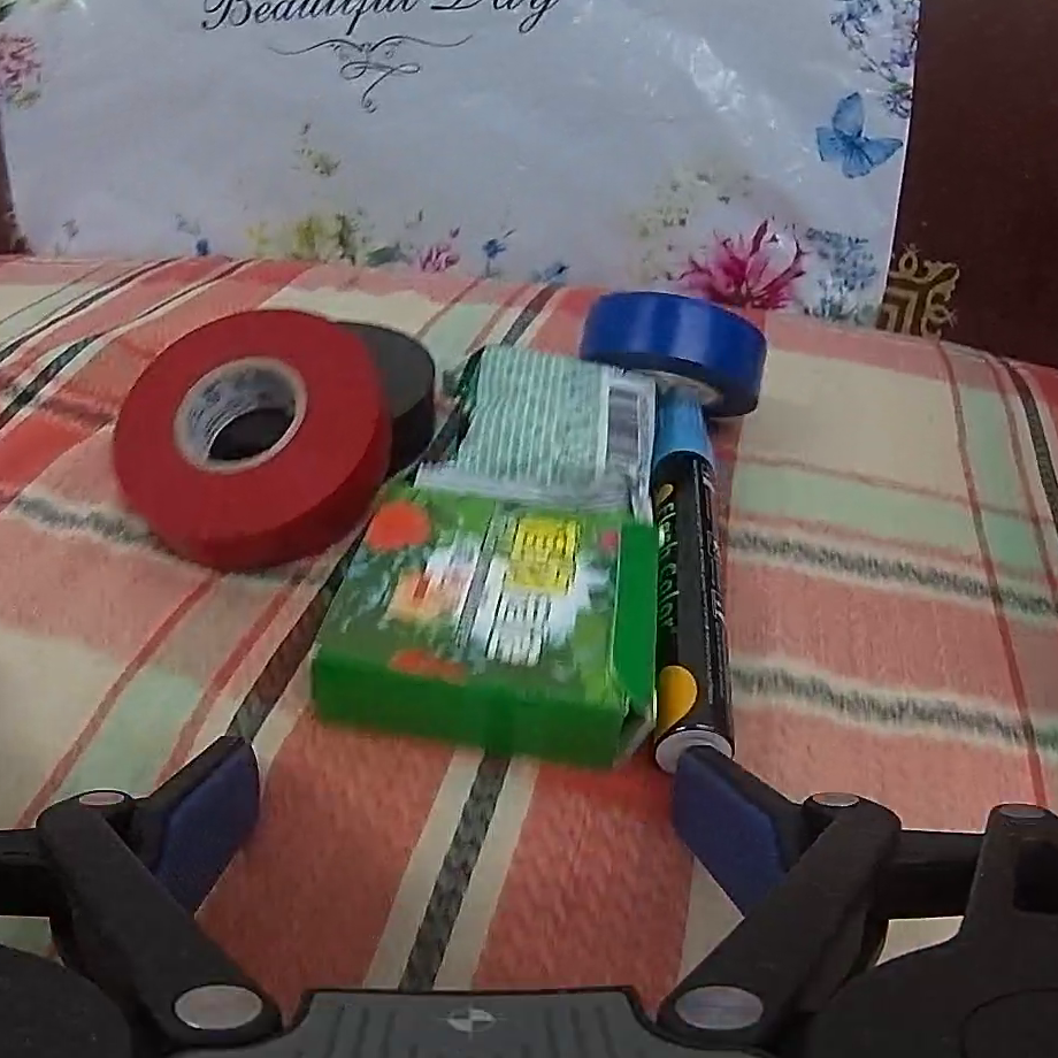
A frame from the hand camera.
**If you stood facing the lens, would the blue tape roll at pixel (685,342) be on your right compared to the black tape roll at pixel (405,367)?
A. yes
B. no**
B. no

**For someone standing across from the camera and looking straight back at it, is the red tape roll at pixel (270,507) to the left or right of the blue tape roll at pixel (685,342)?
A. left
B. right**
B. right

